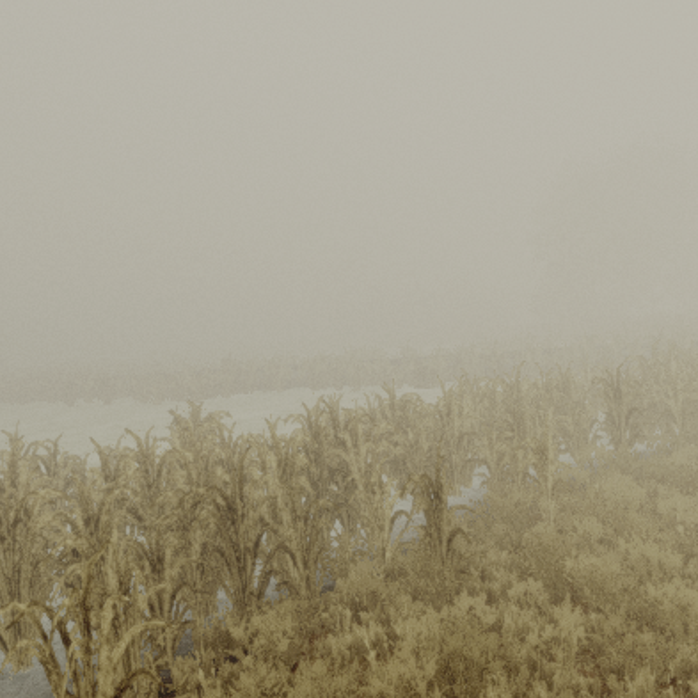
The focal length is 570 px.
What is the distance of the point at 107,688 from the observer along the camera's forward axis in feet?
12.9

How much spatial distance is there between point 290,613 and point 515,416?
554 centimetres

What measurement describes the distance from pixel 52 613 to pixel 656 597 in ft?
15.6

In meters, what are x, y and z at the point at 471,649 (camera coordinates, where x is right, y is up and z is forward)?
(1.00, -2.37, 4.55)

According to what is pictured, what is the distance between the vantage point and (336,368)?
27173mm

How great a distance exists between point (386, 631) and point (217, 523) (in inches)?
78.6

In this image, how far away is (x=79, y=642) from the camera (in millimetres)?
3660

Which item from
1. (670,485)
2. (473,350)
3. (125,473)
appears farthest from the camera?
(473,350)

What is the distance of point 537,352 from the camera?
23252 millimetres

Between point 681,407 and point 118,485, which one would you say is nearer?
point 118,485

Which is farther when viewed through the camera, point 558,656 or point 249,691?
point 249,691

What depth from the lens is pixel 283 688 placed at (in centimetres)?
456

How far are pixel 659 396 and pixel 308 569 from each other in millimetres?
8923

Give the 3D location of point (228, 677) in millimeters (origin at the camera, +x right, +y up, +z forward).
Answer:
(-1036, -2918, 5371)

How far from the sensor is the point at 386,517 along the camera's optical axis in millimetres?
7009

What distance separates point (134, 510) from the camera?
7627 mm

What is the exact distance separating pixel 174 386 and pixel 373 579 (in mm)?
24905

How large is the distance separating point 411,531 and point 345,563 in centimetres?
191

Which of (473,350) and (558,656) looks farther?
(473,350)

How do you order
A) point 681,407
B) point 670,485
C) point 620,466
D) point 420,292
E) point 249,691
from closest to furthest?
point 249,691, point 670,485, point 620,466, point 681,407, point 420,292

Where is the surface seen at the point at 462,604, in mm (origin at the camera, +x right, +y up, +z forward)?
(1072, -2345, 5262)

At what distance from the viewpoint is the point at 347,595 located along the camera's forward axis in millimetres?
6205
